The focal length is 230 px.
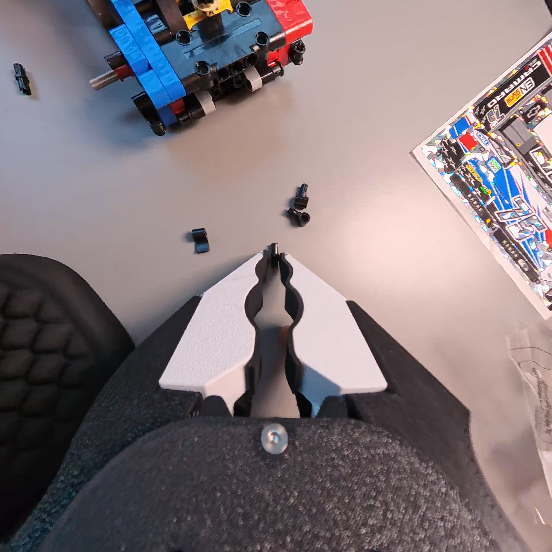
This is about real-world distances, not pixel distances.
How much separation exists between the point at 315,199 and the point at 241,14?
0.322ft

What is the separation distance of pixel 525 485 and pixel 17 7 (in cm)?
46.7

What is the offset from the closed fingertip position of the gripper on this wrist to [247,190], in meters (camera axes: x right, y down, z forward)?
(-0.019, -0.043, 0.003)

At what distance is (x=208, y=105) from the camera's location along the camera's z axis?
0.137 metres

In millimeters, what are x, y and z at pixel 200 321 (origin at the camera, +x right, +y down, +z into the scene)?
(-27, 17, 84)

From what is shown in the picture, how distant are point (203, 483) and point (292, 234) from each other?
0.442 ft

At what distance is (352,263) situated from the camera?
0.161 m

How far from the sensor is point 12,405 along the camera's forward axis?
0.118 m

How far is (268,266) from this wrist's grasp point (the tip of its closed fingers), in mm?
9

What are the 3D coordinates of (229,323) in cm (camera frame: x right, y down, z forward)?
(-1.7, 1.7, 8.4)

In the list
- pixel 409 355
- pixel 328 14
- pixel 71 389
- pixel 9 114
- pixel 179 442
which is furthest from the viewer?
pixel 328 14

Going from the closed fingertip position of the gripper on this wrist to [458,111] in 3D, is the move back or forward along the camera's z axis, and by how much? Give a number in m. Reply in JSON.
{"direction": "forward", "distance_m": 0.021}

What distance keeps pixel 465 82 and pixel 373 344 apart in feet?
0.741

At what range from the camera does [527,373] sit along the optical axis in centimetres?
13.4

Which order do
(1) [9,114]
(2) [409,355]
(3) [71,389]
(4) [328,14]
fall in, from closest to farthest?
(2) [409,355] < (3) [71,389] < (1) [9,114] < (4) [328,14]

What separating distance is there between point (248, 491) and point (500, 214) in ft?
0.770

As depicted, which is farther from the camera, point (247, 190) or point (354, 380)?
point (247, 190)

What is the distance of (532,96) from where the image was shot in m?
0.180

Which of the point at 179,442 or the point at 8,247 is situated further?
the point at 8,247

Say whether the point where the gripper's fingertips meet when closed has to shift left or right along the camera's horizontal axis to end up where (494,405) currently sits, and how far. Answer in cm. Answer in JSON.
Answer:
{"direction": "right", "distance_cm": 15.8}

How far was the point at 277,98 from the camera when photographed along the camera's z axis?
0.160m

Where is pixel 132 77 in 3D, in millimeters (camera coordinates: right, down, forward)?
(-93, -129, 151)

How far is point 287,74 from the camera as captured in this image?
16.2 centimetres

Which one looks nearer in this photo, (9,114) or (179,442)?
(179,442)

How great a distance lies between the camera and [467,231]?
0.171 m

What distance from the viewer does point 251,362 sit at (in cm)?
7.0

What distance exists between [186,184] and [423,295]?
181 millimetres
